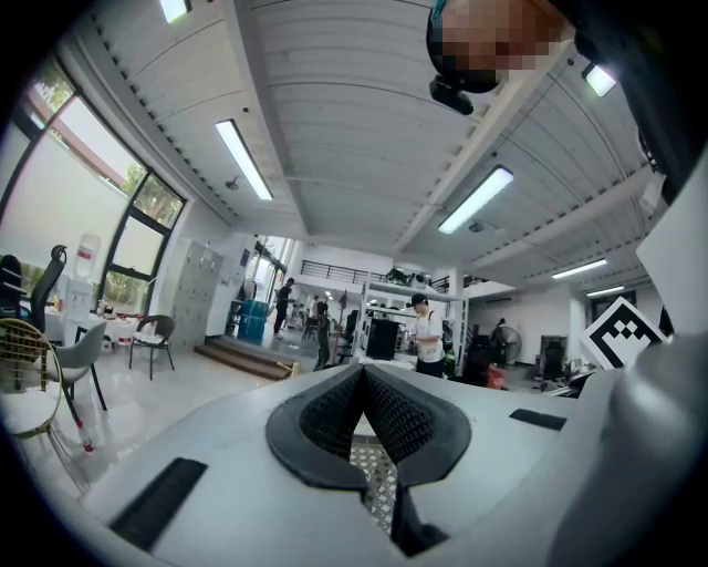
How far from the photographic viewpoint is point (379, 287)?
2.879 m

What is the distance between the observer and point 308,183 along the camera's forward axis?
2.076 meters

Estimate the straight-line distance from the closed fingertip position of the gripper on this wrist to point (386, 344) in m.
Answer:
1.942

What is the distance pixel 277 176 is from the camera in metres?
1.979

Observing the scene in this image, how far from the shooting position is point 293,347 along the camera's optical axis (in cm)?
347.3

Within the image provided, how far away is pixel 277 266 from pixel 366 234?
3.256m

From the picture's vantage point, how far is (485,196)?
4.323 ft

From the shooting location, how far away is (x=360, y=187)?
2.011 metres

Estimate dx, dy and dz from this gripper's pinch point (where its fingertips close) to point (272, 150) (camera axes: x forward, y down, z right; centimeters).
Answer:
(125.6, -144.6, -89.1)

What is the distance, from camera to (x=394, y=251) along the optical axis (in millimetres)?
3424

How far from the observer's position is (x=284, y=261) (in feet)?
16.730

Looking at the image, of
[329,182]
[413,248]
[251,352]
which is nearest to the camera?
[329,182]

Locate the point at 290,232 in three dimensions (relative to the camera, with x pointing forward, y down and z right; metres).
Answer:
(3.281, -1.067, -1.395)

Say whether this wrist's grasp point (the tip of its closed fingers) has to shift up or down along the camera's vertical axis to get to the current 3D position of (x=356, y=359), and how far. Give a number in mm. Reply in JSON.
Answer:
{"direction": "down", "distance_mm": 1005}

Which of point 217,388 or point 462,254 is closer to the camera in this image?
point 217,388

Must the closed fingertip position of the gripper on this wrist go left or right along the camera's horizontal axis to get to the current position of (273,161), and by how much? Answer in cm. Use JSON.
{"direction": "left", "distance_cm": 94.7}

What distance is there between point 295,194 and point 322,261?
128.14 inches

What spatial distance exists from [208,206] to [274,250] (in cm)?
262.5

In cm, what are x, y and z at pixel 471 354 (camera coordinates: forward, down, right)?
(227.5, 116.8, 185.7)

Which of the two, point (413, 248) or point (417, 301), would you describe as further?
point (413, 248)

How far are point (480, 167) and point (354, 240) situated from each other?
2.499 meters

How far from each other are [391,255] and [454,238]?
1295mm

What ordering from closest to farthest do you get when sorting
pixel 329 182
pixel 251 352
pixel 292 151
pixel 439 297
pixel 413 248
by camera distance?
pixel 292 151 → pixel 329 182 → pixel 251 352 → pixel 439 297 → pixel 413 248

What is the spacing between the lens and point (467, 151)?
114.0 cm

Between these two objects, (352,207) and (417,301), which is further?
(352,207)

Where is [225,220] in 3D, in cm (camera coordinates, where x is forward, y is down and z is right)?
(294.4, -134.3, -285.3)

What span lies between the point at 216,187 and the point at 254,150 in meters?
1.392
